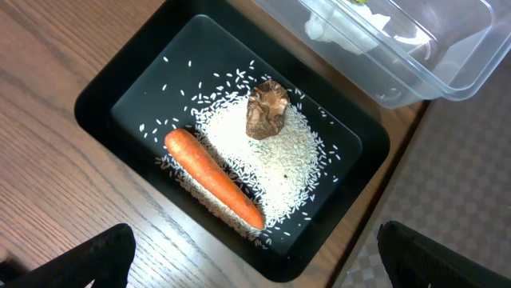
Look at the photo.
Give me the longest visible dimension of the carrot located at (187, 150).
0.128 metres
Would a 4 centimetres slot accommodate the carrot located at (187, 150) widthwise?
yep
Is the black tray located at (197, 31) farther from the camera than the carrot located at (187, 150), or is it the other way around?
the black tray
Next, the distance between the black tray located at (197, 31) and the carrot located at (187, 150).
0.142 metres
